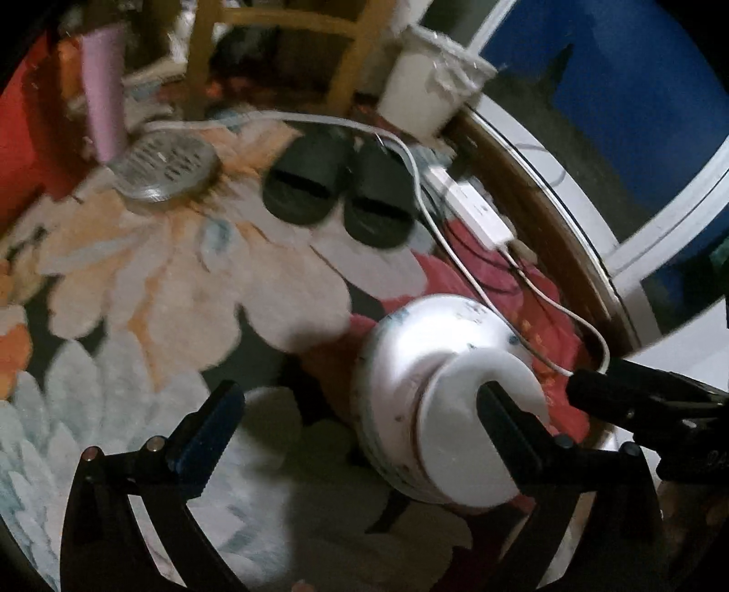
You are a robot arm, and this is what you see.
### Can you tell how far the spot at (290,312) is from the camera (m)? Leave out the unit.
0.260

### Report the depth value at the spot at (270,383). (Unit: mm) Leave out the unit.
223

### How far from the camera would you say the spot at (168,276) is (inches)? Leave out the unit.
8.9

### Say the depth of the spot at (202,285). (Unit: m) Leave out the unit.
0.238

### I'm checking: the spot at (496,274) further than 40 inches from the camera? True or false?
False

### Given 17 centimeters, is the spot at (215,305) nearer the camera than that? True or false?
False

